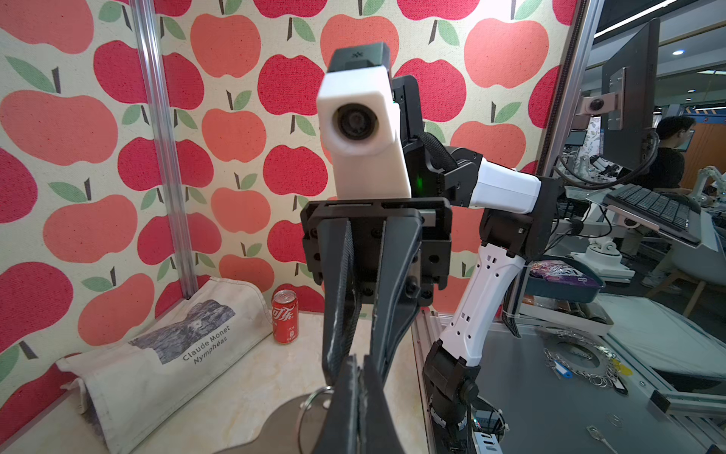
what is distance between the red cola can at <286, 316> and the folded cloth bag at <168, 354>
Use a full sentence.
The red cola can at <286, 316> and the folded cloth bag at <168, 354> sit about 234 mm from each other.
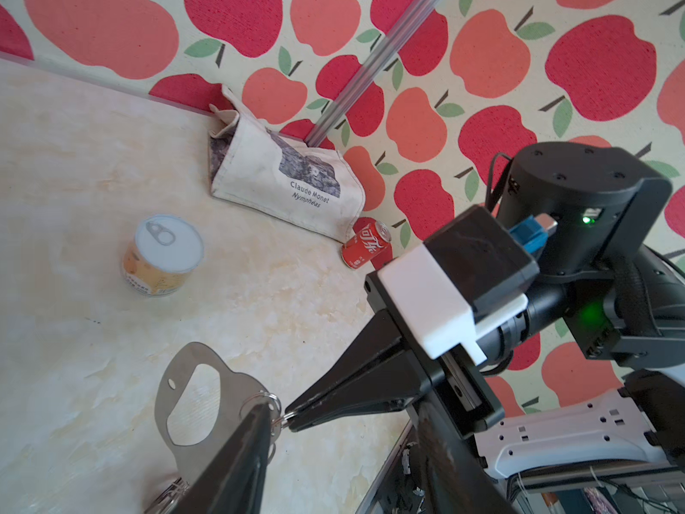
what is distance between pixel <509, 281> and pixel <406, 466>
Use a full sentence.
Pixel <509, 281> and pixel <406, 466> sit about 511 mm from each other.
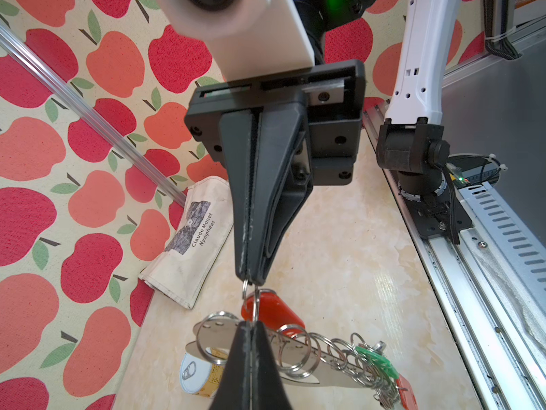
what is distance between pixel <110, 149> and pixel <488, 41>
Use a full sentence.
Pixel <110, 149> and pixel <488, 41> sit about 1073 mm from each other.
